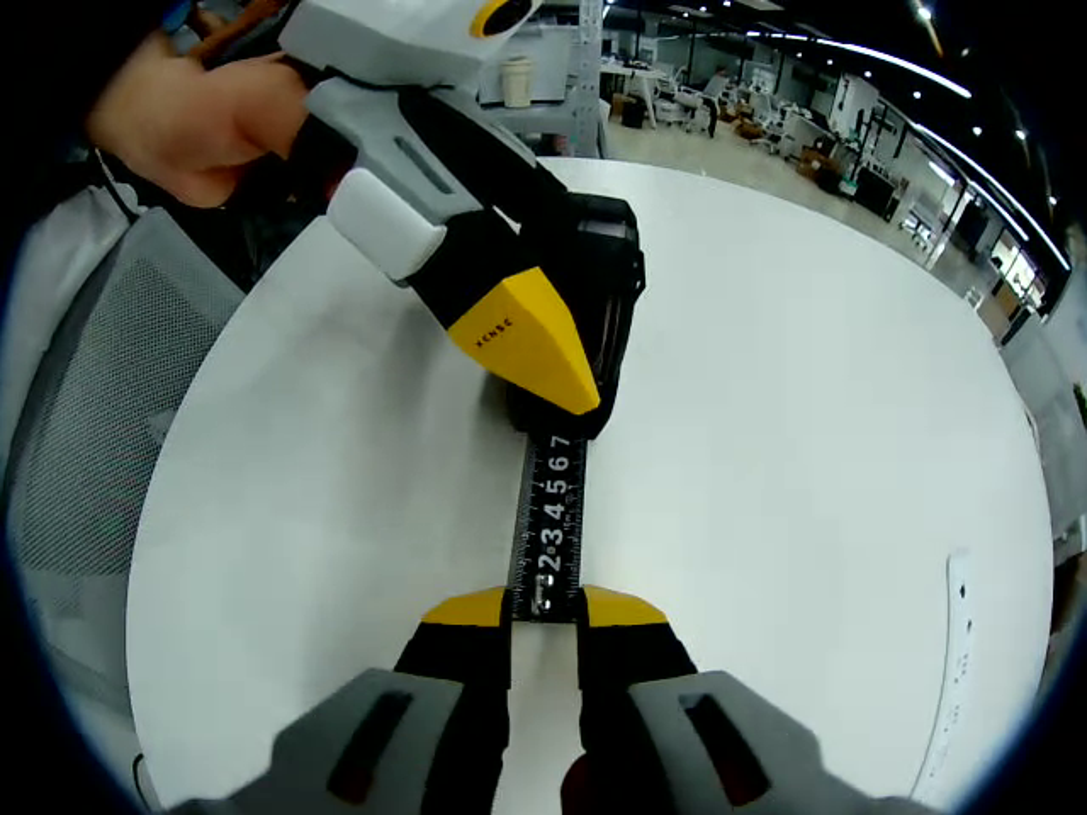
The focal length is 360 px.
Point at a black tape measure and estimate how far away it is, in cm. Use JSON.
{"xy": [546, 567], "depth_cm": 11.2}
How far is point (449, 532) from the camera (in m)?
0.14
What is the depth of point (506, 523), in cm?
13.9
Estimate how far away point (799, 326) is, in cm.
20.2
